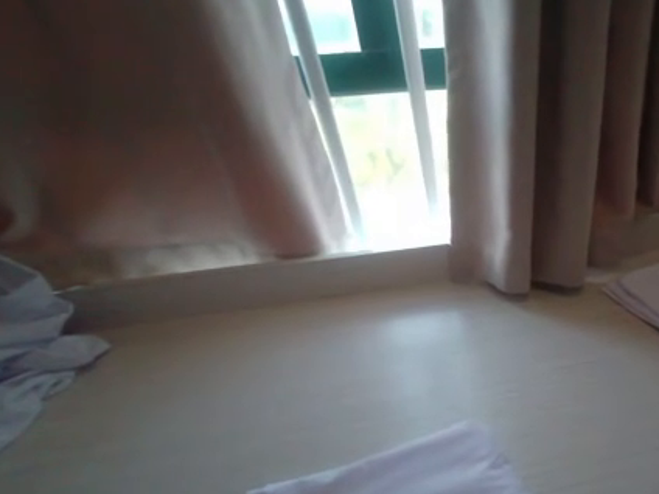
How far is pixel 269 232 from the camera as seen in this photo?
799mm

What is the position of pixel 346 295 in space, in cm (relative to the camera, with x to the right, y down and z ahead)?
(2.8, 10.3, 80.6)

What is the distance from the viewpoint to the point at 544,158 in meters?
0.593

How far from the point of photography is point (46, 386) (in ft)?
2.370

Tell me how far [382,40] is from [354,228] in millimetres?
361

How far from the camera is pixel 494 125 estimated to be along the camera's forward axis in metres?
0.602

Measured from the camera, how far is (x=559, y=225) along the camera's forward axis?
63.1cm

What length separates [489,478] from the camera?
1.281 ft

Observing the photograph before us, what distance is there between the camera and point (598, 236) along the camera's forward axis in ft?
2.264

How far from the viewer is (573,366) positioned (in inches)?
22.24

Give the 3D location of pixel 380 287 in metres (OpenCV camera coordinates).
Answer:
(0.081, 0.084, 0.793)

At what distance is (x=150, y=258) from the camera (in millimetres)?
892

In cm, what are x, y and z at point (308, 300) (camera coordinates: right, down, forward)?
(-2.9, 11.4, 81.9)

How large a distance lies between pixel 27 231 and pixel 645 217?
0.888 metres

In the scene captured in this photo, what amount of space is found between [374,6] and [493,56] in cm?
22.5
